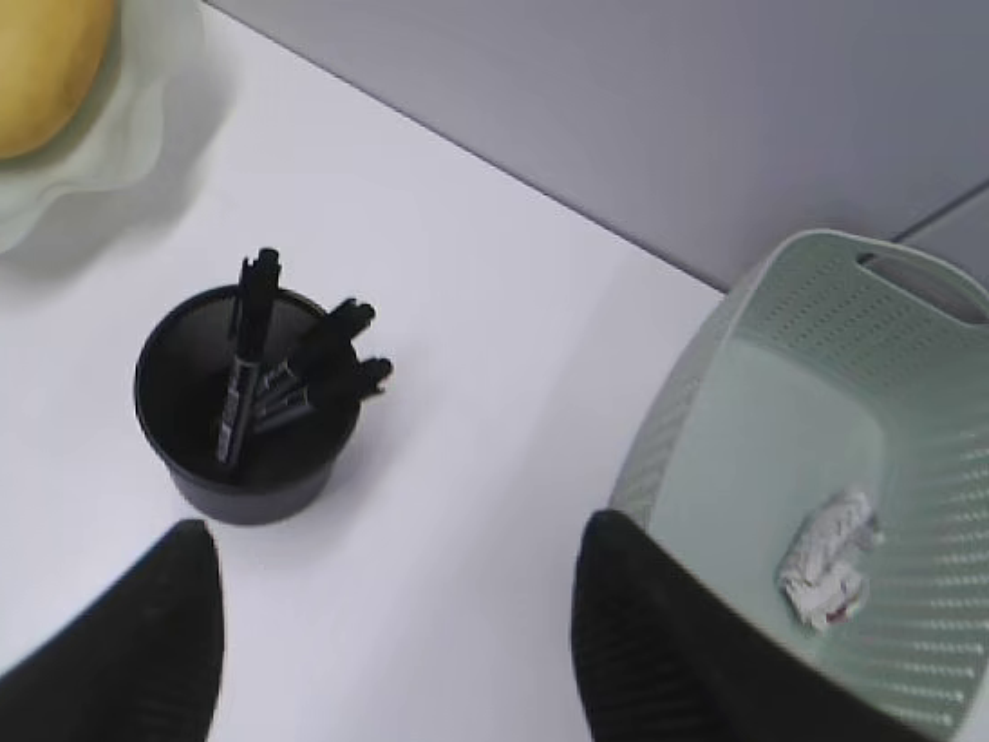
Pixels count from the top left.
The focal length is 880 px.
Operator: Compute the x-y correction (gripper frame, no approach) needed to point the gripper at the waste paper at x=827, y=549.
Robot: It's 8 inches to the right and 7 inches down in the gripper's frame.
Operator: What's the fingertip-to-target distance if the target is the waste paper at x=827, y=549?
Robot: That's about 15 inches.
